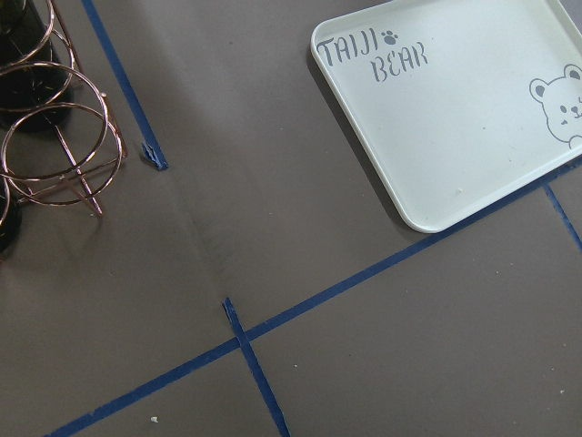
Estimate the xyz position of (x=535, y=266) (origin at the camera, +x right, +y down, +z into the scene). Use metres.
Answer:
(0.275, 0.051, 0.476)

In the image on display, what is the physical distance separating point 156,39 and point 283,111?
0.15 m

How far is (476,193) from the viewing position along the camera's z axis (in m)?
0.48

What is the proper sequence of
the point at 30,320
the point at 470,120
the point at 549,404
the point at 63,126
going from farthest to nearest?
the point at 470,120, the point at 549,404, the point at 63,126, the point at 30,320

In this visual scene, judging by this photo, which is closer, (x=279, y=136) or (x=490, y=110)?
(x=279, y=136)

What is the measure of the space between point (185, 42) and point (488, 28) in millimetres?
387

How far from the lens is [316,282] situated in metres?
0.41

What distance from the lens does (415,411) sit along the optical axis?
404 mm

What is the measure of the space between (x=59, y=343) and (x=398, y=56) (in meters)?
0.46

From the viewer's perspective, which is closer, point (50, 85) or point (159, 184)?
point (50, 85)

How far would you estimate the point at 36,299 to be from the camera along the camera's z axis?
35.4 cm

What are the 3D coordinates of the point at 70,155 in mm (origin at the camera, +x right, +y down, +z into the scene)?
(-202, -60, 387)

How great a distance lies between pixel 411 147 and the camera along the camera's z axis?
18.73 inches

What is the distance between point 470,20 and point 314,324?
1.437 ft

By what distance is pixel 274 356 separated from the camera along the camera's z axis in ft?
1.27

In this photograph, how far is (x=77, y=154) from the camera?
39.0cm

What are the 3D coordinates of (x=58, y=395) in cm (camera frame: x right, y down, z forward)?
(-18.8, 14.1, 34.1)

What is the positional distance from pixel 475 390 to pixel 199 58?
0.44 metres

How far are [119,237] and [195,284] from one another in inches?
3.17

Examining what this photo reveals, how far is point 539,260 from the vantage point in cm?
48.0

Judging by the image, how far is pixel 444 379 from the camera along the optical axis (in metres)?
0.42

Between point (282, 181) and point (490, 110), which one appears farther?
point (490, 110)

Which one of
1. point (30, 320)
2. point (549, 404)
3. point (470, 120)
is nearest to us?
point (30, 320)
